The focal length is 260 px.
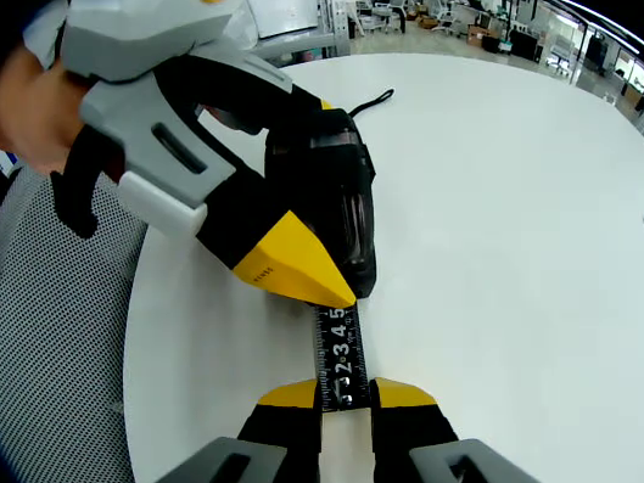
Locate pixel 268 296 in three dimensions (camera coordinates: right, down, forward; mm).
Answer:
(-34, 34, 156)

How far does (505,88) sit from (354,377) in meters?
0.459

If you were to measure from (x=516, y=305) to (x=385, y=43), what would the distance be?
374.9 centimetres

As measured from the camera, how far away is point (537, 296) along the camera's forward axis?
0.122 m

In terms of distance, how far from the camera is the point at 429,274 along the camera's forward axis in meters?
0.145

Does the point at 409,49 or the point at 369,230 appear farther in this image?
the point at 409,49

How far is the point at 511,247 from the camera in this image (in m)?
0.143

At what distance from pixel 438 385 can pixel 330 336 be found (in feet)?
0.212

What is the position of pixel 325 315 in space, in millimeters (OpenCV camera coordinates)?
(1, 36, 123)

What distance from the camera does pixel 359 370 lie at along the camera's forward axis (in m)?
0.110

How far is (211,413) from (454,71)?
1.716 feet

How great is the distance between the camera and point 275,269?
0.088 meters

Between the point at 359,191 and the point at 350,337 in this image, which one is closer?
the point at 359,191

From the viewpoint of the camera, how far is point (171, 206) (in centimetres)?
6.9

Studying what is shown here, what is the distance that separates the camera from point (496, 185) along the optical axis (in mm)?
175

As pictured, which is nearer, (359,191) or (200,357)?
(359,191)

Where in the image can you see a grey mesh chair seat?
[52,360]

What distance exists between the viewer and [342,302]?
10.3 centimetres
